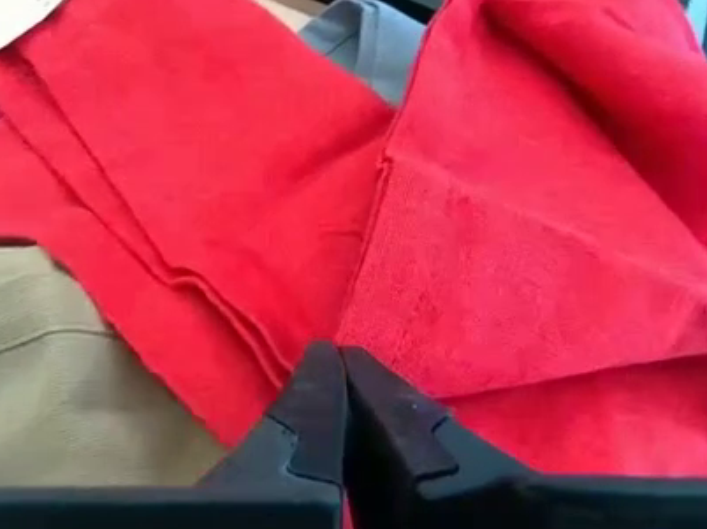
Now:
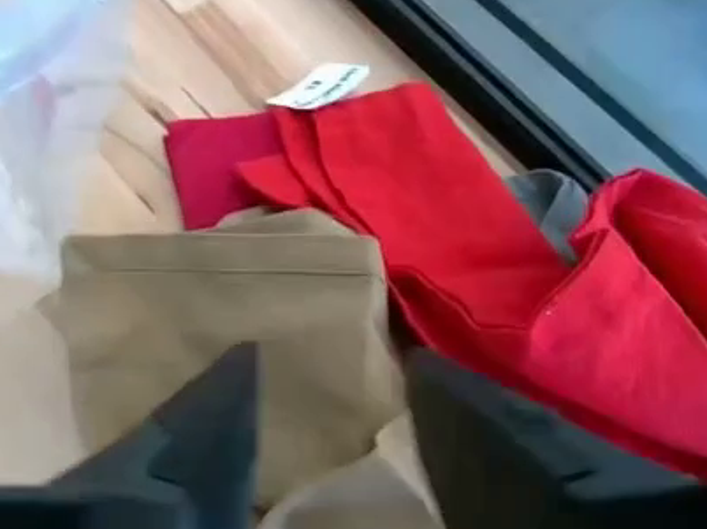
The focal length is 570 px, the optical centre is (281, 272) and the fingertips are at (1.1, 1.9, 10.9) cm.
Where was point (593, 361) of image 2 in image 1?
[456, 287]
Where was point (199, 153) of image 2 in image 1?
out of view
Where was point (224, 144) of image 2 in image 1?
out of view
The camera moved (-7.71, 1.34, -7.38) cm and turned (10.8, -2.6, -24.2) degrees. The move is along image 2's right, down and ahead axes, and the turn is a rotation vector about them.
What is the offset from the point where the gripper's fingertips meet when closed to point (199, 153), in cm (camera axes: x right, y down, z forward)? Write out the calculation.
In image 1: out of view, so can't triangulate
Depth ≈ 28.0 cm
Right of the camera = (x − centre x) × depth / focal length = (199 − 281) × 28.0 / 570 = -4.0 cm
Down from the camera = (y − centre y) × depth / focal length = (153 − 272) × 28.0 / 570 = -5.8 cm
From the fingertips = (right, down, depth) − fingertips = (-4.0, -5.8, 28.0) − (1.1, 1.9, 10.9) = (-5.1, -7.7, 17.1) cm
Between the fingers? no
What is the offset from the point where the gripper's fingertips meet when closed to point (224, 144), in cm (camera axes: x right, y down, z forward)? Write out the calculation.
In image 1: out of view, so can't triangulate
Depth ≈ 28.5 cm
Right of the camera = (x − centre x) × depth / focal length = (224 − 281) × 28.5 / 570 = -2.9 cm
Down from the camera = (y − centre y) × depth / focal length = (144 − 272) × 28.5 / 570 = -6.4 cm
From the fingertips = (right, down, depth) − fingertips = (-2.9, -6.4, 28.5) − (1.1, 1.9, 10.9) = (-4.0, -8.3, 17.6) cm
Between the fingers? no
